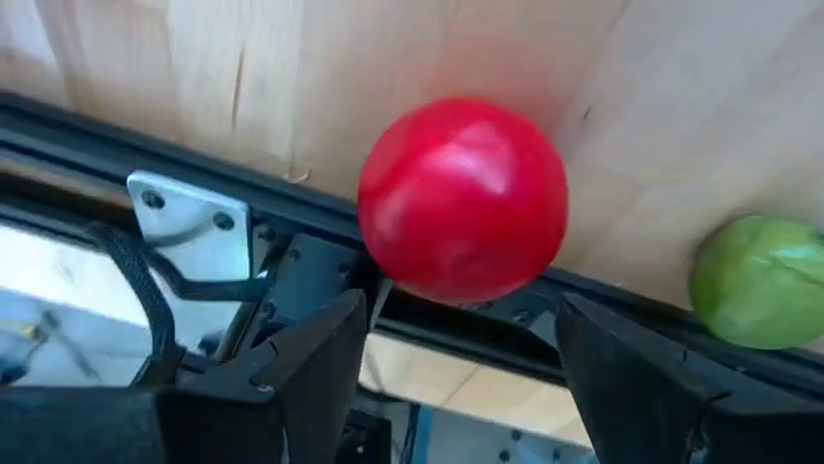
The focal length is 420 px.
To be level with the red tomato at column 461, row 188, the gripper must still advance 1.5 cm.
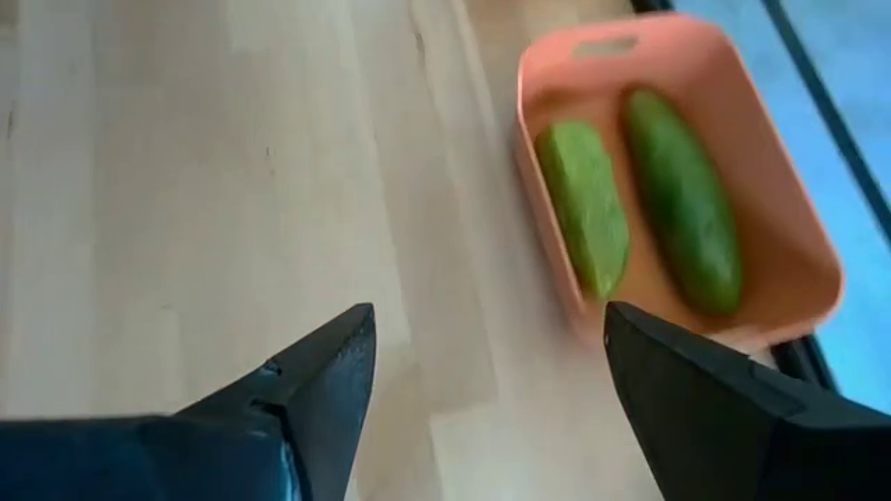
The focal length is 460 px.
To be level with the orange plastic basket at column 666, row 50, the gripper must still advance 23.8 cm.
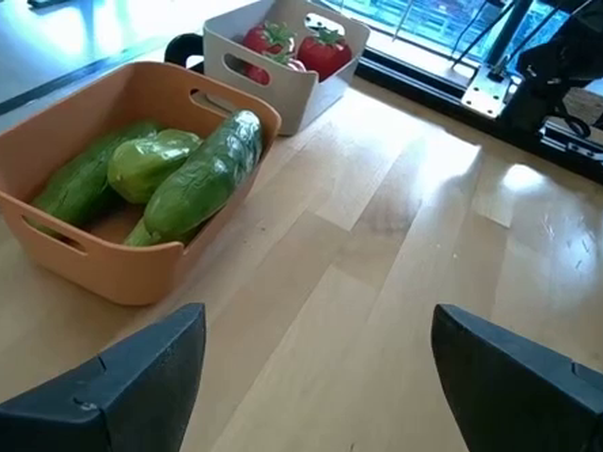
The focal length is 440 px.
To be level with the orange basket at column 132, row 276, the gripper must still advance 15.5 cm.
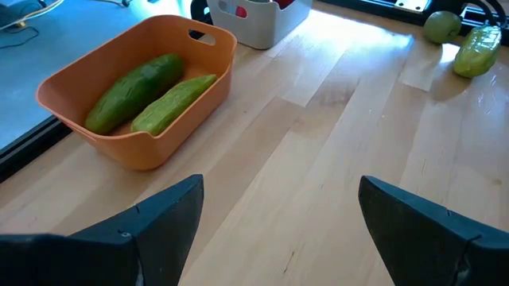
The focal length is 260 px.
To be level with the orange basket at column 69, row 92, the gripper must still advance 20.0 cm.
